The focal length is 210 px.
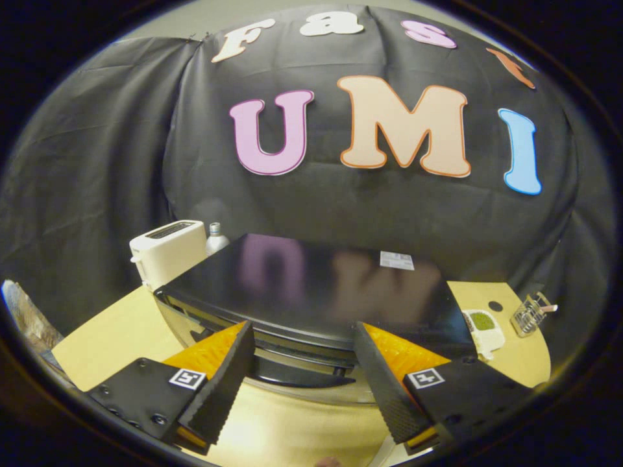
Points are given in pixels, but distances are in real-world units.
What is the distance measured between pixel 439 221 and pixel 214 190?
28.72 inches

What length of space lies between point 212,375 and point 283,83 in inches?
28.39

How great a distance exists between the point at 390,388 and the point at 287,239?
0.280m

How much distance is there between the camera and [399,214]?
53.5cm

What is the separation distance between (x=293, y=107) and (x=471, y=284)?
0.774m

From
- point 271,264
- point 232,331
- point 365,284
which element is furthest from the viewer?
point 271,264

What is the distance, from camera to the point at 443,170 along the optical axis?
0.448m

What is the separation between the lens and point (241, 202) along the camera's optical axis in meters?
0.683

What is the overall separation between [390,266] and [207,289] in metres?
0.214

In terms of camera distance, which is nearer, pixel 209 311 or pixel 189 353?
pixel 189 353

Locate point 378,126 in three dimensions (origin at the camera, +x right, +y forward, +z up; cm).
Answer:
(16.8, 45.9, 31.2)

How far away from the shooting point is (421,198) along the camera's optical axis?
1.635 ft

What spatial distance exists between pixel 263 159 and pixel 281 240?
0.407m

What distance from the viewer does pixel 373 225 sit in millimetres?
572

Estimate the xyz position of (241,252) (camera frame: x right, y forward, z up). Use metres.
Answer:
(-0.094, 0.275, -0.029)

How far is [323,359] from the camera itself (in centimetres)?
13.6

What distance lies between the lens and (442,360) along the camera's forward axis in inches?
2.85

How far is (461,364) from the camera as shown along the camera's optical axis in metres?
0.058

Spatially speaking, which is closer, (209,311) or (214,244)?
(209,311)

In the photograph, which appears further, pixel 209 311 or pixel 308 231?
pixel 308 231

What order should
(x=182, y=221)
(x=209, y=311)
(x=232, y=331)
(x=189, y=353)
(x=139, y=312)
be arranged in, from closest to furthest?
(x=189, y=353)
(x=232, y=331)
(x=209, y=311)
(x=139, y=312)
(x=182, y=221)

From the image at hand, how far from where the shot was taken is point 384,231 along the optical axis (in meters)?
0.566

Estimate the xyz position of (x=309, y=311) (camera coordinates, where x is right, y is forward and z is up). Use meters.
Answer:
(-0.001, 0.170, -0.076)
